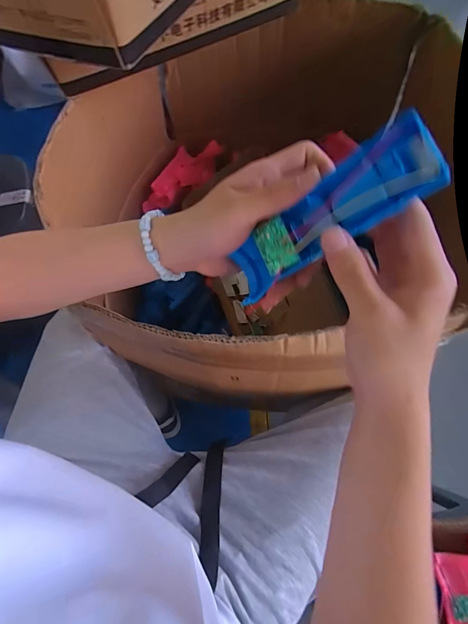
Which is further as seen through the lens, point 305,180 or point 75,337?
point 75,337

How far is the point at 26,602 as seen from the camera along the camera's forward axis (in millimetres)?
199

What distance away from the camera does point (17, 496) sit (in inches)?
9.91

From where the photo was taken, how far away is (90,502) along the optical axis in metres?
0.304

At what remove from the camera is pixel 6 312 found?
1.097 ft

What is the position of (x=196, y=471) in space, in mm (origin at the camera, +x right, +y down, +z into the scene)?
(-53, 224, 478)

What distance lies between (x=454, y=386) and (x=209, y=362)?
714 mm

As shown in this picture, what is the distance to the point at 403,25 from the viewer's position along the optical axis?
58.8 cm

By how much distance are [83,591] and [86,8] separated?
0.507 meters

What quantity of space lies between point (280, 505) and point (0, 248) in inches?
16.60

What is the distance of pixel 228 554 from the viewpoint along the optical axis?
39.2cm

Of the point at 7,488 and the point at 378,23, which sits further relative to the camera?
the point at 378,23

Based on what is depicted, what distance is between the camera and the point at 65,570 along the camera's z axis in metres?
0.240

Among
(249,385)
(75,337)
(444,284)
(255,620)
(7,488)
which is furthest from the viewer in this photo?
(75,337)

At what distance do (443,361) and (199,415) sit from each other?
682 millimetres

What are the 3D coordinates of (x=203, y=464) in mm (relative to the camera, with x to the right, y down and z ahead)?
(-44, 220, 491)

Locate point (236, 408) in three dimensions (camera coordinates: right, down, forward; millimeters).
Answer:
(8, 295, 1033)

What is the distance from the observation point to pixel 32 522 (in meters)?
0.248

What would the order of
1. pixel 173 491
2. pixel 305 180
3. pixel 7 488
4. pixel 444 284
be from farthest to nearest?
1. pixel 173 491
2. pixel 7 488
3. pixel 305 180
4. pixel 444 284

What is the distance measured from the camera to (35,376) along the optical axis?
532 mm

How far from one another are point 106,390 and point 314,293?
0.435m

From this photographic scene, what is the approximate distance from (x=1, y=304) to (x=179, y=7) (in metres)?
0.417

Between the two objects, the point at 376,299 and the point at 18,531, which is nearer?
the point at 376,299
